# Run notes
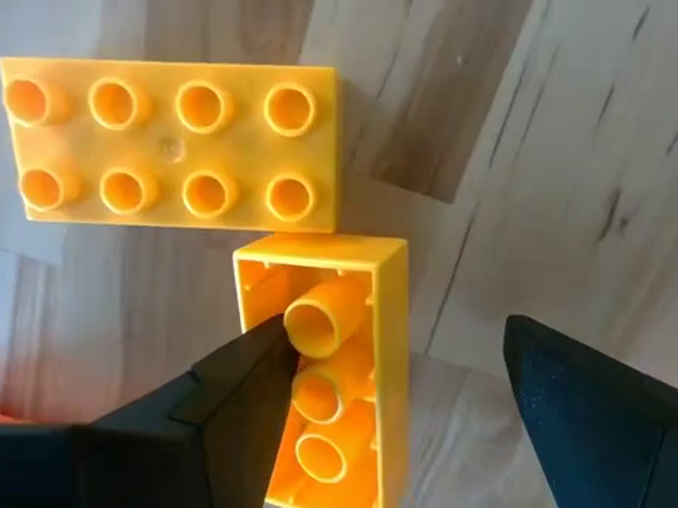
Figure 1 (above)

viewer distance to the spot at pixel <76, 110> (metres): 0.089
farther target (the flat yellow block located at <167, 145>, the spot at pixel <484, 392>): spot at pixel <484, 392>
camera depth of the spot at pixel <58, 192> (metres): 0.094
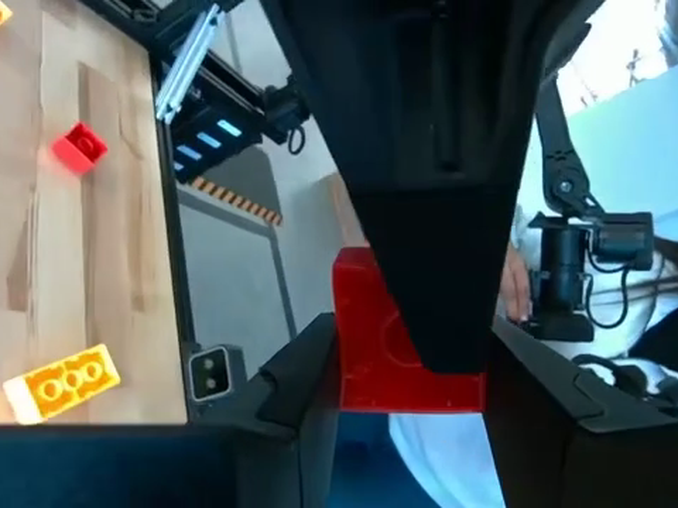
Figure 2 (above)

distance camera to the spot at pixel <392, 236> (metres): 0.075
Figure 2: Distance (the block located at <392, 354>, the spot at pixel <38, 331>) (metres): 0.343
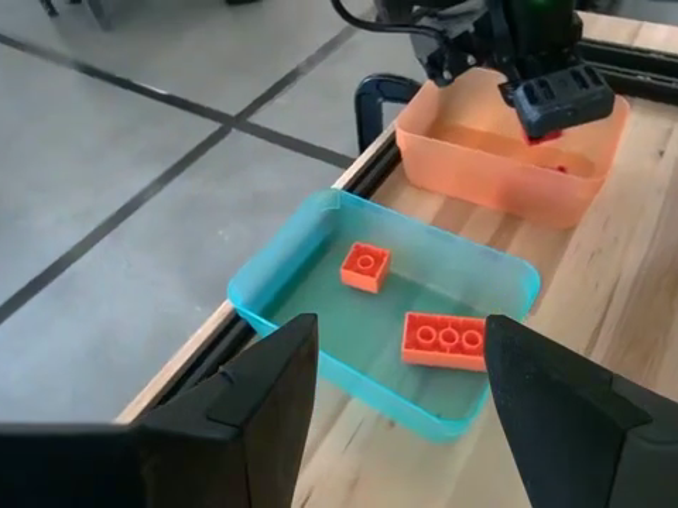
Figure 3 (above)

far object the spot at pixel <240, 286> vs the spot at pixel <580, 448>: spot at pixel <240, 286>
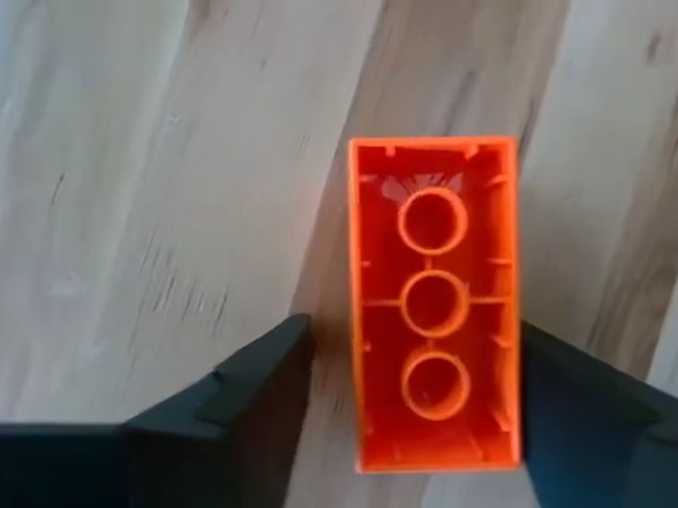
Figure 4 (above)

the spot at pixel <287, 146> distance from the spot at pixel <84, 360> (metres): 0.071
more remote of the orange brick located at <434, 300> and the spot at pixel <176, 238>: spot at pixel <176, 238>
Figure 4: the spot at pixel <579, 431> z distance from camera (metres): 0.069
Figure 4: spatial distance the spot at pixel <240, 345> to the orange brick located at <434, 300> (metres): 0.049
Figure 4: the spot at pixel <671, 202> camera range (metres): 0.103
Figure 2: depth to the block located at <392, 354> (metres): 0.096
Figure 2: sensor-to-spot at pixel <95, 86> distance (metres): 0.496
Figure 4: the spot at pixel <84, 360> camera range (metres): 0.113
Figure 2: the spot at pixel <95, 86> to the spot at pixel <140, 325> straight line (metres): 0.262
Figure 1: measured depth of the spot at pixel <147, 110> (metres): 0.087
